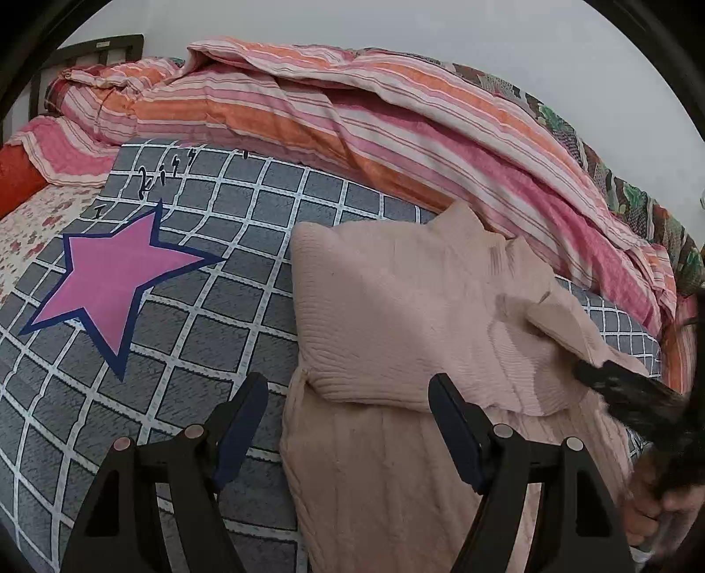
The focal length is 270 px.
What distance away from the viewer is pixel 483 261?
262 mm

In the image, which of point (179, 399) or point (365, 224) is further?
point (365, 224)

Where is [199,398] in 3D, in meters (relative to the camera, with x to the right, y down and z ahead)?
(-0.076, 0.047, 0.118)

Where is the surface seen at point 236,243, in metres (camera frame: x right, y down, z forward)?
(-0.095, -0.054, 0.213)

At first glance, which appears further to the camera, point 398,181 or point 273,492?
point 398,181

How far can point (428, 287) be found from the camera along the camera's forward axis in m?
0.21

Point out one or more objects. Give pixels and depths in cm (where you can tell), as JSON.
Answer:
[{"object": "dark headboard", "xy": [88, 48]}, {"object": "pale pink ribbed sweater", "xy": [396, 318]}, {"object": "grey checked bedspread", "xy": [211, 318], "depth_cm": 15.5}, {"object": "pink star", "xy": [115, 273]}]

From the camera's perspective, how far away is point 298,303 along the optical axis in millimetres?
161

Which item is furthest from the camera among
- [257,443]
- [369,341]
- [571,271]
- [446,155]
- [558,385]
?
[571,271]

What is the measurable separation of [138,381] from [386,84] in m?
0.34

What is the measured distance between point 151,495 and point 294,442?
0.234 feet

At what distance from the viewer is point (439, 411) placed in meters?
0.10

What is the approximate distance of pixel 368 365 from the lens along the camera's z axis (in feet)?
0.47

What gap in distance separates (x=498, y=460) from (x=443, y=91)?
0.35 meters

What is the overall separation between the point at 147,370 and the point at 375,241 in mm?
195

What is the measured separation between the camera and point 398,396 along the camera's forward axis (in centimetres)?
13.6

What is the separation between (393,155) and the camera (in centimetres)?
26.6

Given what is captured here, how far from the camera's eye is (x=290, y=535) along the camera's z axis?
8.5cm
